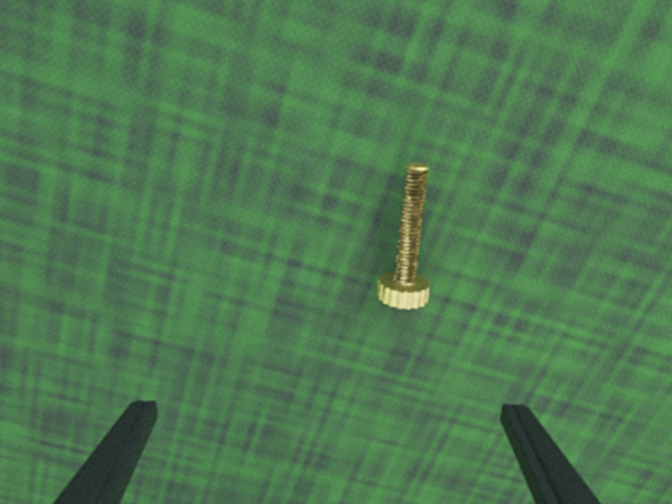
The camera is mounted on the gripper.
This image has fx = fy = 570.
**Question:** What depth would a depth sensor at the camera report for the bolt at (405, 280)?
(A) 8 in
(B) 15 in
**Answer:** (A)

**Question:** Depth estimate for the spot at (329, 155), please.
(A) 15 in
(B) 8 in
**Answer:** (B)

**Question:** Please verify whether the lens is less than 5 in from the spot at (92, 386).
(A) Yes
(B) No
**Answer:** (B)

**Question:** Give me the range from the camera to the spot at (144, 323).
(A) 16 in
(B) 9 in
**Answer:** (B)

